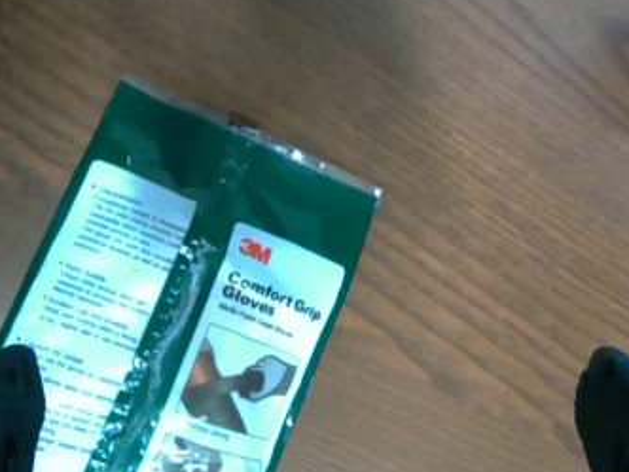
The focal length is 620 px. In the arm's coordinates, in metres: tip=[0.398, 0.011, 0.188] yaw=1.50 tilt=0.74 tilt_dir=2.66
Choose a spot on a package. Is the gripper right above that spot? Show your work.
Package: pixel (190, 279)
Going straight down, the gripper lands at: (157, 324)
Offset right in the picture: about 0.013 m
Offset up in the picture: about 0.019 m
Picture right, in the arm's axes = (cos(yaw), sin(yaw)) = (cos(1.50), sin(1.50)) = (0.071, 0.997)
Picture up, in the arm's axes = (-sin(yaw), cos(yaw)) = (-0.997, 0.071)
Move = offset right * picture right + offset up * picture up = 0.013 * (0.071, 0.997) + 0.019 * (-0.997, 0.071) = (-0.018, 0.014) m
Goal = tip + move = (0.398, 0.011) + (-0.018, 0.014) = (0.380, 0.025) m
Distance to move = sqrt((-0.018)^2 + 0.014^2) = 0.023 m
Lined up (within 0.02 m)? 0.023 >= 0.02, so no
